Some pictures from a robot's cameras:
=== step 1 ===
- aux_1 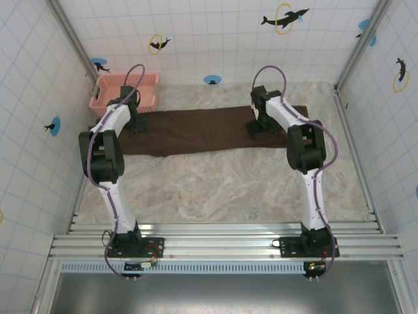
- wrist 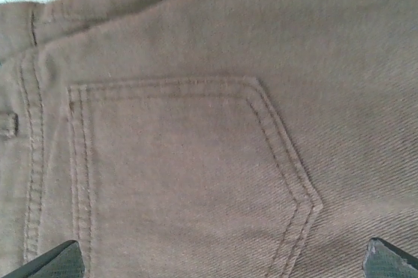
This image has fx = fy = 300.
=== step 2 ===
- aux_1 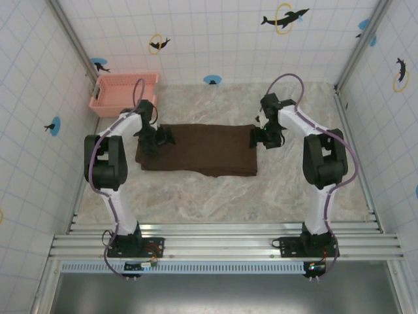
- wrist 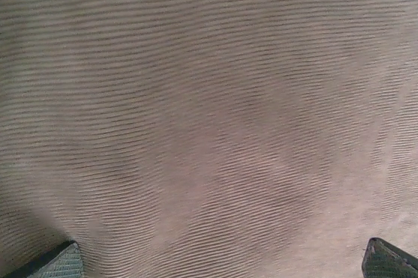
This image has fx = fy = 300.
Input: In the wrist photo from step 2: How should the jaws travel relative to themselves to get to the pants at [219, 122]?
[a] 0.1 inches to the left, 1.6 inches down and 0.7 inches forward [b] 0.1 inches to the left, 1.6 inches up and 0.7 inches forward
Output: [b]
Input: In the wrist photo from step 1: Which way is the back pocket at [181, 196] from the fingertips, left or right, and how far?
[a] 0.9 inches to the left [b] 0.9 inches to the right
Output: [a]
